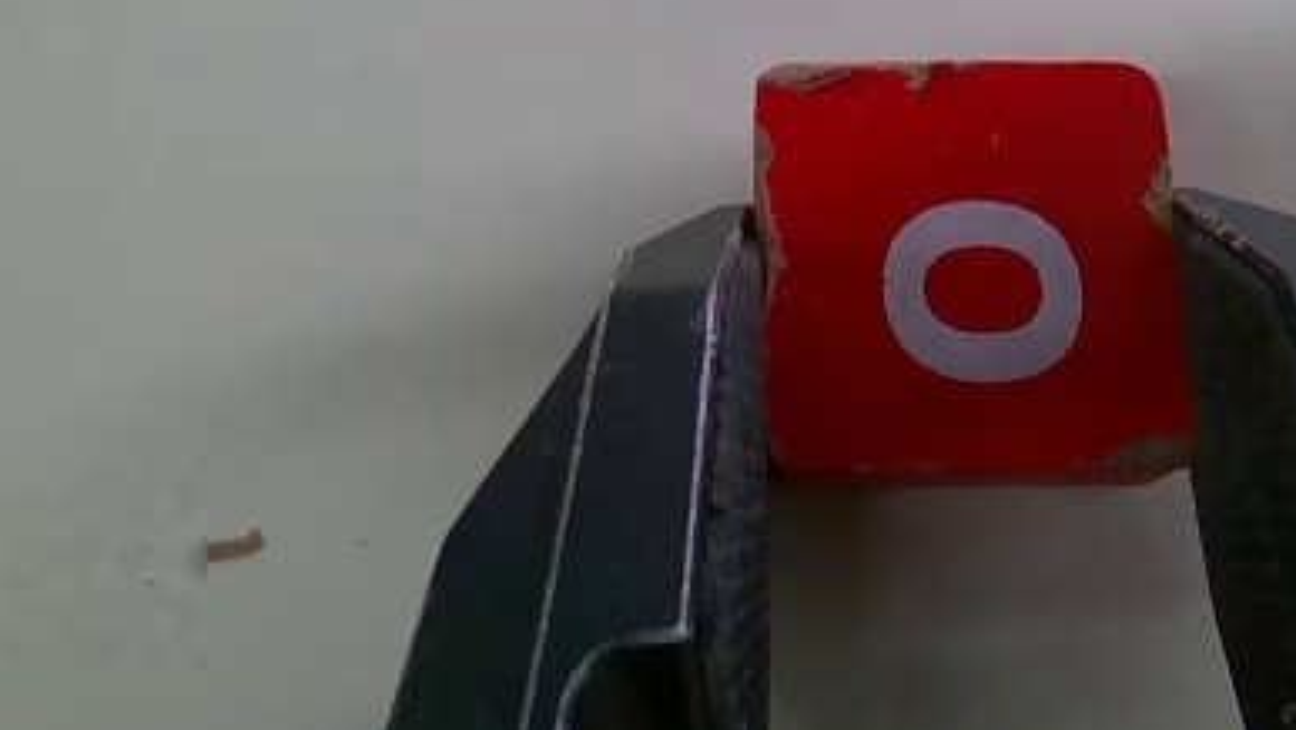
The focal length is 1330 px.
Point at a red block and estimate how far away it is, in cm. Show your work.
Position in the image: (966, 219)
Edges: (974, 65), (974, 480)
Size in the image = 480 - 65 = 415 px
Physical size: about 3.1 cm
Distance from the camera = focal length * physical size / size in the image = 1330 * 3.1 / 415 = 9.9 cm
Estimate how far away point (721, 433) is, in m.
0.071
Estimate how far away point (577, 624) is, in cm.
6.0
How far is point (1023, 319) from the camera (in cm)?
9.5
